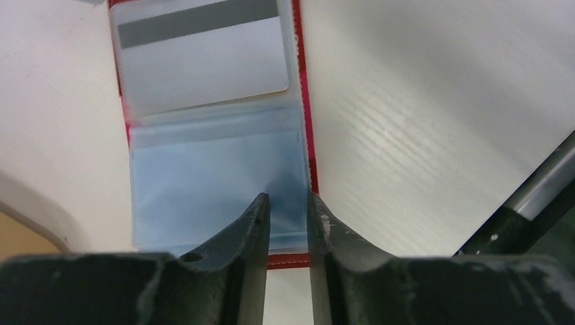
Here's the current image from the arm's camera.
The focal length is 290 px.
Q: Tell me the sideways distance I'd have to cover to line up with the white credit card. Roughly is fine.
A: 45 mm to the left.
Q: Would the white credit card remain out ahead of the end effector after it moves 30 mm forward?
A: Yes.
